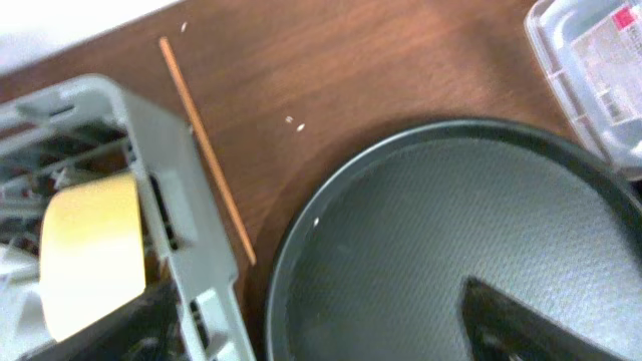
<question>At what distance from the camera does the point at (430, 206) appear? Reply in plain English.</question>
<answer>I'd say 30.2 cm.</answer>
<question>From the camera's viewpoint, is the point at (21, 274) closer in than the point at (537, 184)? (Y/N)</question>
<answer>Y</answer>
<question>Quick one: depth of the point at (228, 329)? Reply in plain English.</question>
<answer>Roughly 23.8 cm from the viewpoint.</answer>
<question>Taking depth into account, what's the distance between the point at (350, 302) and the point at (228, 329)? Reply in plain English.</question>
<answer>Looks like 11.0 cm.</answer>
<question>How far off is the point at (166, 125) from whoever took this picture? Reply in plain English.</question>
<answer>Maybe 27.2 cm.</answer>
<question>Could you work out the distance between the point at (430, 206) and the point at (21, 274)? Reply in plain English.</question>
<answer>They're about 34.4 cm apart.</answer>
<question>How far from the camera would you say the point at (350, 302) is? Reply in plain English.</question>
<answer>Roughly 29.4 cm.</answer>
